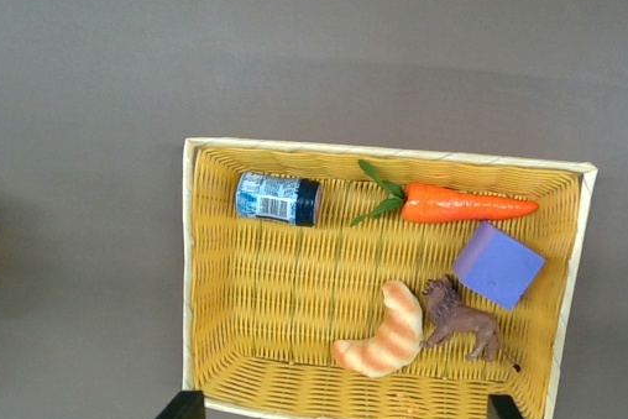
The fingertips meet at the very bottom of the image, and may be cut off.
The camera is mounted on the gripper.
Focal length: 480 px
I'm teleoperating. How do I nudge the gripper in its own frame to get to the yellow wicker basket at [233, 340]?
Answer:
left 15.7 centimeters; down 11.0 centimeters; forward 37.3 centimeters
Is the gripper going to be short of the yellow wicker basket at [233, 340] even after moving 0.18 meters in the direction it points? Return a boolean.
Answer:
true
